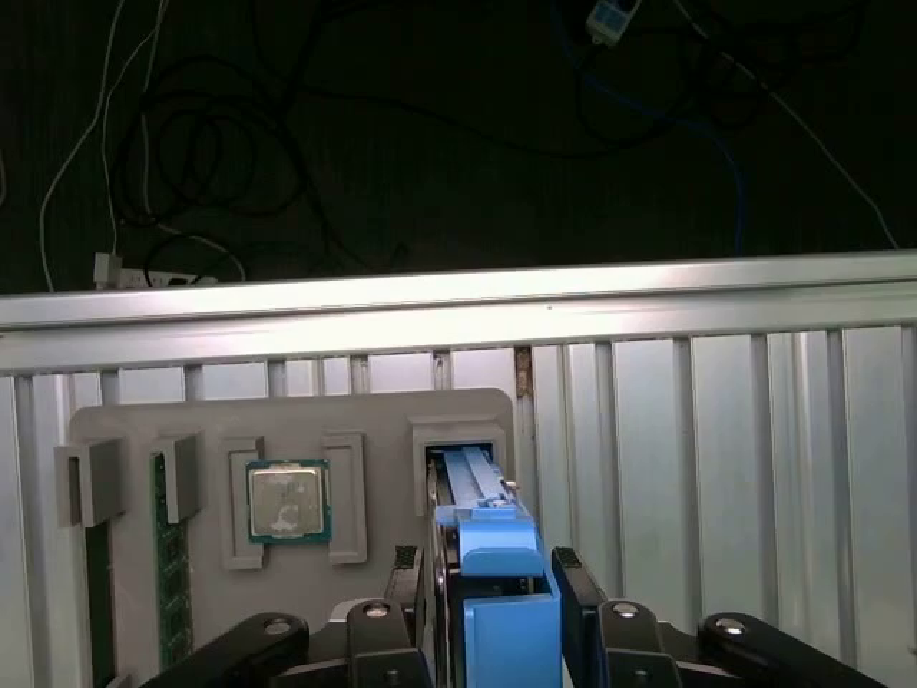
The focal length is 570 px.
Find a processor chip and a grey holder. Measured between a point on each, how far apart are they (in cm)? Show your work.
Processor chip: pixel (287, 503), depth ≈ 25.4 cm
Grey holder: pixel (373, 429), depth ≈ 26.7 cm
Difference across the image ≈ 4.9 cm
Depth difference = 26.7 - 25.4 = 1.3 cm
Total distance = √(difference across the image² + depth difference²) = √(4.9² + 1.3²) = 5.1 cm
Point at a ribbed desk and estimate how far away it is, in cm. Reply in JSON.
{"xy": [717, 429], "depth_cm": 28.5}
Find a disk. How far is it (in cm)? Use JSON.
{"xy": [487, 516], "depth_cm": 13.3}
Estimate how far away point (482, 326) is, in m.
0.280
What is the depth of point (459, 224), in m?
1.117
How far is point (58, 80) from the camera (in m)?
1.094
